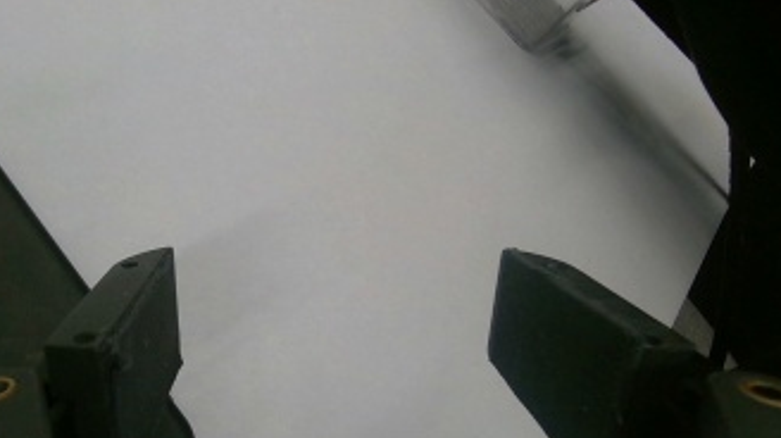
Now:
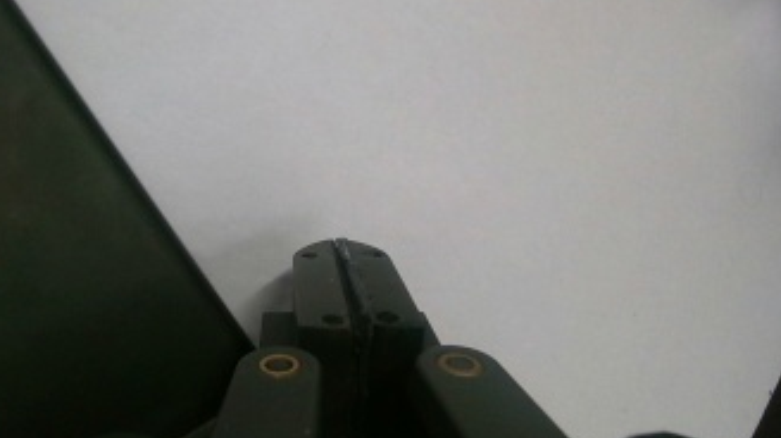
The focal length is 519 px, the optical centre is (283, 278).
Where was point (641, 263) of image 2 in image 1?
[479, 325]
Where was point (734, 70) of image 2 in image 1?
[546, 189]
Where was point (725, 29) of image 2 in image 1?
[532, 163]
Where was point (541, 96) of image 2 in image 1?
[379, 212]
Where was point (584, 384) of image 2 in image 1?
[435, 416]
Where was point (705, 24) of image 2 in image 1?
[515, 160]
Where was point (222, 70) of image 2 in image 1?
[137, 206]
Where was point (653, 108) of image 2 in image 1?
[477, 216]
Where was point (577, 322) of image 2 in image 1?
[424, 369]
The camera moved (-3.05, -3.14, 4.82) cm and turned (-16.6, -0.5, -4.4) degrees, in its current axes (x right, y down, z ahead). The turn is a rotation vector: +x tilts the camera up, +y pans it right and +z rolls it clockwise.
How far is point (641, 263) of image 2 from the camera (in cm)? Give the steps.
In image 1: (479, 325)
Lens distortion: small
With the camera's turn undone = (479, 325) rotated by (16.6, 0.5, 4.4) degrees = (488, 189)
Disparity in x = 488 - 641 = -153 px
Pixels from centre = 488 - 283 = 205 px
Depth = (focal length * move right - pixels from centre * move ahead) / disparity = (519 * (-3.05) - 205 * 4.82) / (-153) = (-1582.95 - 988.1) / (-153) = -2571.05 / (-153) = 16.8 cm
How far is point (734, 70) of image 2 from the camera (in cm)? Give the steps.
In image 1: (546, 189)
Lens distortion: small
With the camera's turn undone = (546, 189) rotated by (16.6, 0.5, 4.4) degrees = (589, 44)
Disparity in x = 589 - 734 = -145 px
Pixels from centre = 589 - 283 = 306 px
Depth = (focal length * move right - pixels from centre * move ahead) / disparity = (519 * (-3.05) - 306 * 4.82) / (-145) = (-1582.95 - 1474.92) / (-145) = -3057.87 / (-145) = 21.1 cm
